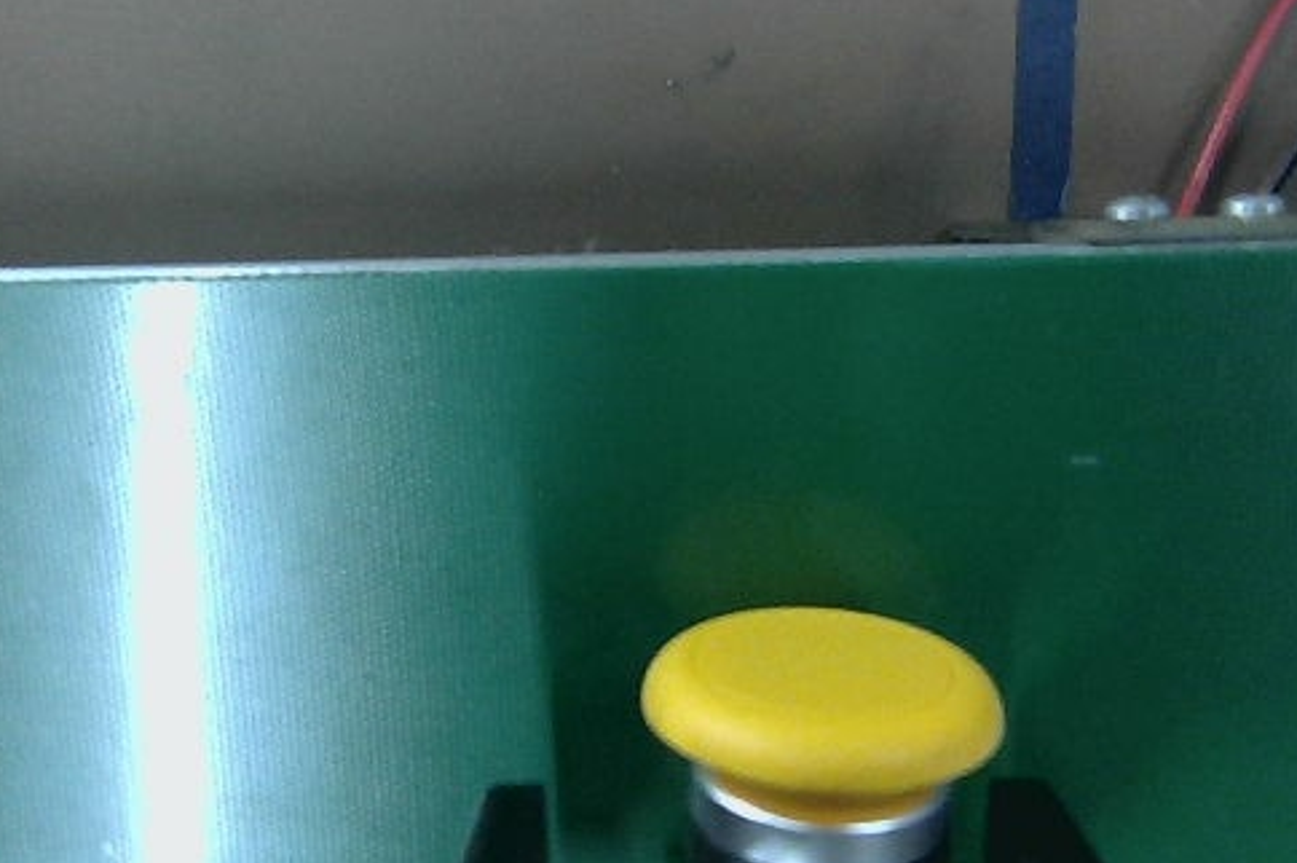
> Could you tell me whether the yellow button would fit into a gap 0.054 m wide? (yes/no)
yes
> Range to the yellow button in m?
about 0.128 m
